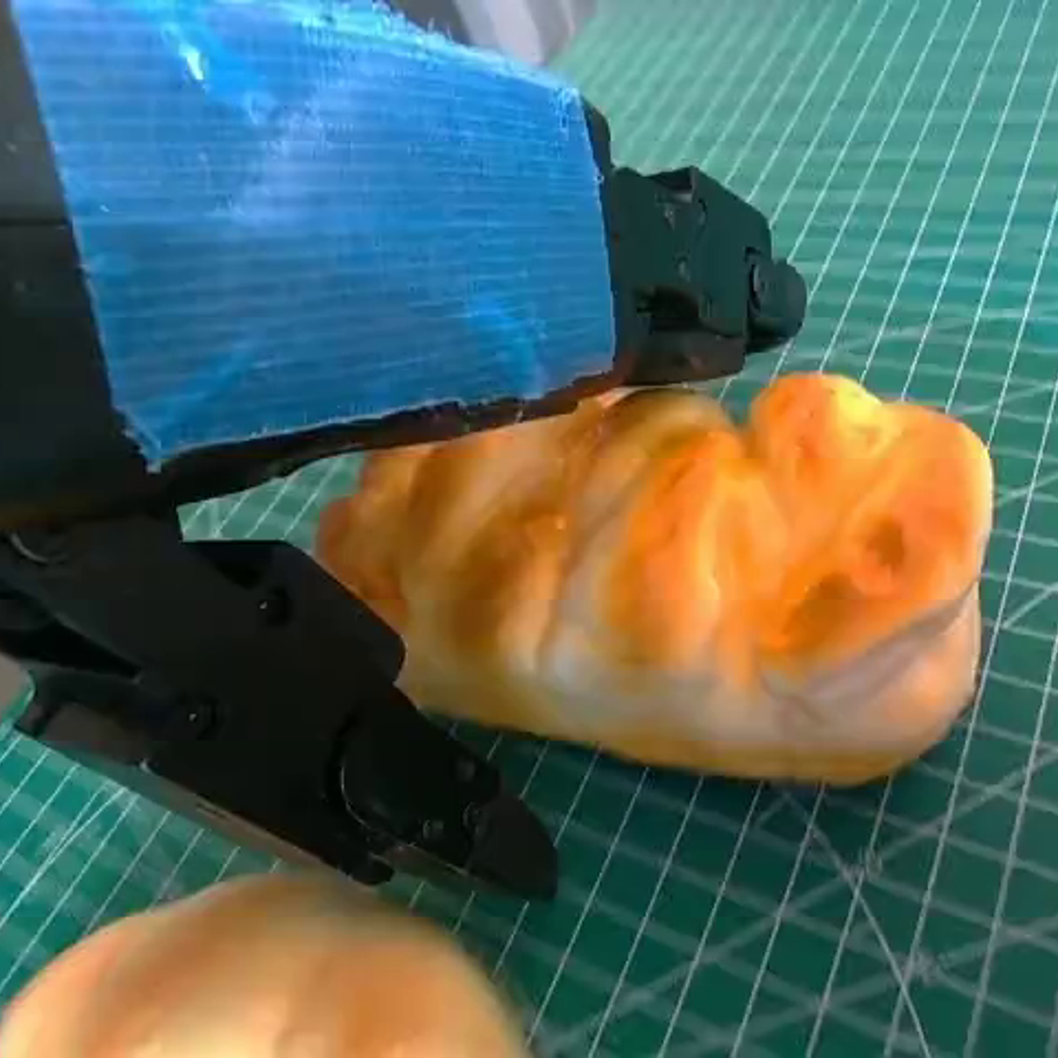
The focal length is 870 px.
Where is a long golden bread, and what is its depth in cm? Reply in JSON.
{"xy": [686, 583], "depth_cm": 11.6}
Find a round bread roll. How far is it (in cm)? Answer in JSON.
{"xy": [247, 979], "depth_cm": 10.4}
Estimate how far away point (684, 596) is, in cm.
11.6
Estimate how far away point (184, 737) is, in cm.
7.5
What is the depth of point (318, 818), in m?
0.09
